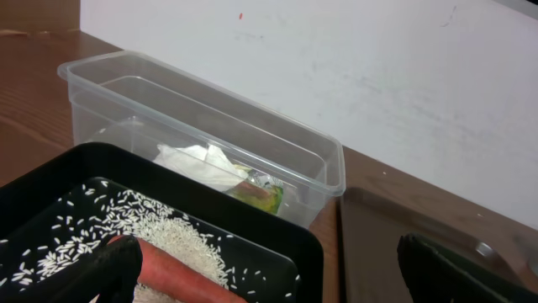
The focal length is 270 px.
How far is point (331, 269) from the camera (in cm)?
31.4
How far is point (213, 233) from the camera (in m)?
0.296
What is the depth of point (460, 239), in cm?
46.3
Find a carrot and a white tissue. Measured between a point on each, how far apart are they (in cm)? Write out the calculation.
Carrot: at (166, 274), depth: about 21.3 cm
White tissue: at (203, 163), depth: about 30.5 cm
Offset across the image: about 8.3 cm
Depth offset = 30.5 - 21.3 = 9.2 cm
Straight-line distance = sqrt(offset across the image^2 + depth offset^2) = sqrt(8.3^2 + 9.2^2) = 12.4 cm
